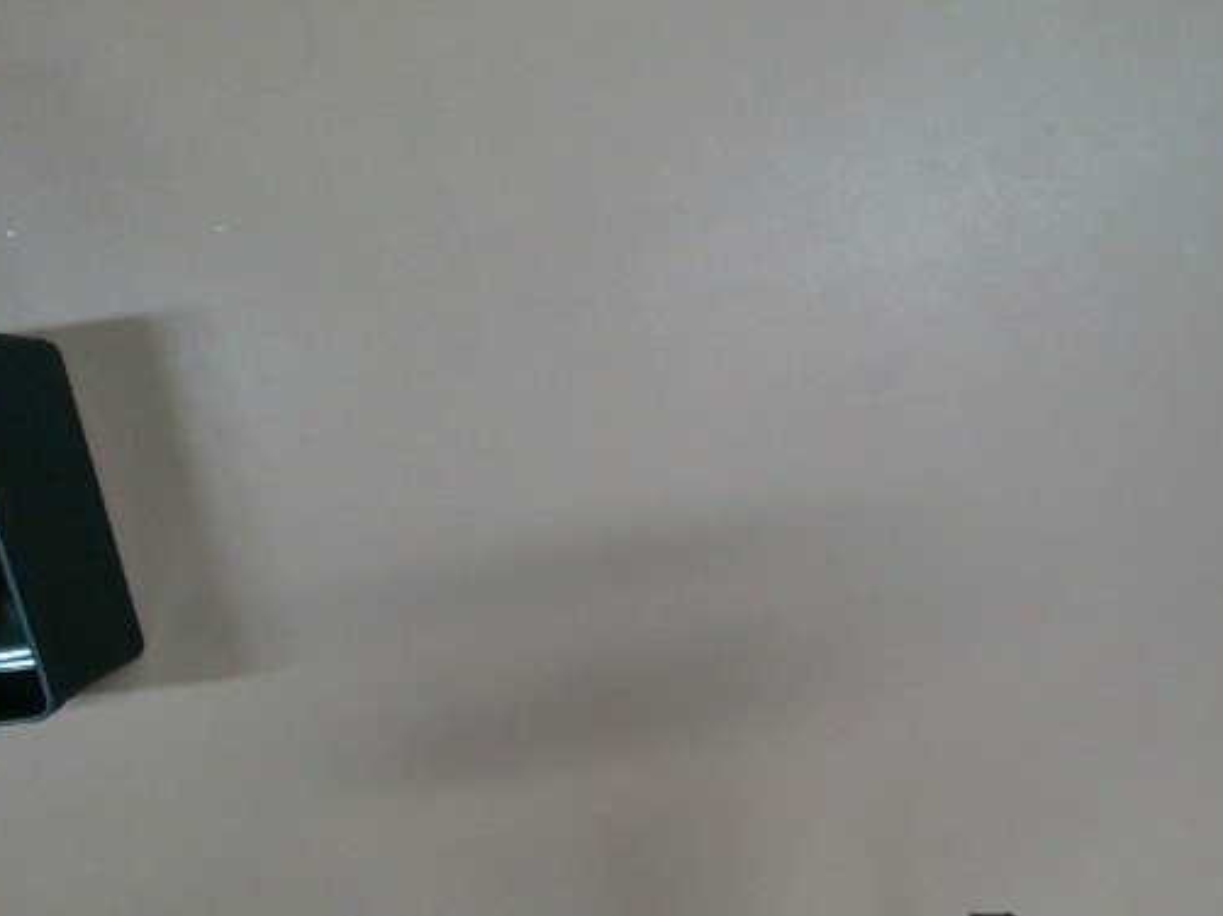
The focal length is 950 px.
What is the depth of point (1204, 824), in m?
0.66
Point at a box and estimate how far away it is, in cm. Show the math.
Pixel: (42, 539)
Edge pixels: (56, 349), (56, 710)
Span in the image = 710 - 349 = 361 px
Actual span ~ 23.3 cm
Depth = focal length * actual span / span in the image = 950 * 23.3 / 361 = 61.3 cm
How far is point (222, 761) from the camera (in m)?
0.68
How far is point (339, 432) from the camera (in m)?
0.62
